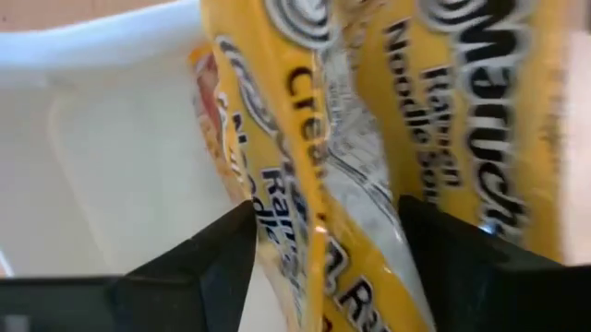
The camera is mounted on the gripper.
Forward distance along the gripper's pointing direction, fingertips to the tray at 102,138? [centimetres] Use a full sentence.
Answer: The along-axis distance from the fingertips to the tray at 102,138 works out to 4.9 cm.
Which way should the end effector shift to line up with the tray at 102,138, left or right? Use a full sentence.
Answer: For alignment with the tray at 102,138, the direction of travel is left.
